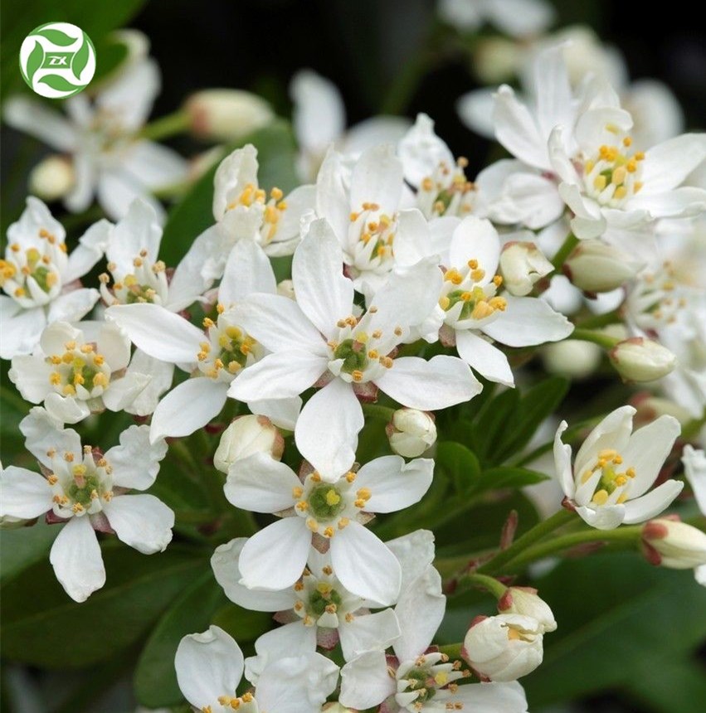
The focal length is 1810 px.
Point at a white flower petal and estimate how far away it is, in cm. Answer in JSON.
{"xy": [322, 278], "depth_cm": 20.0}
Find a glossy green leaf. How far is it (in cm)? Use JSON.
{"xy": [169, 638], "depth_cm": 21.6}
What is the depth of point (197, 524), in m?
0.216
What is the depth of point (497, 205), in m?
0.219
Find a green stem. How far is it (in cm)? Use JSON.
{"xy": [576, 540], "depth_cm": 20.5}
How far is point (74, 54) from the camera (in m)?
0.246
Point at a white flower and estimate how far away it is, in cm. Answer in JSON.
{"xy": [346, 337], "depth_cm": 20.1}
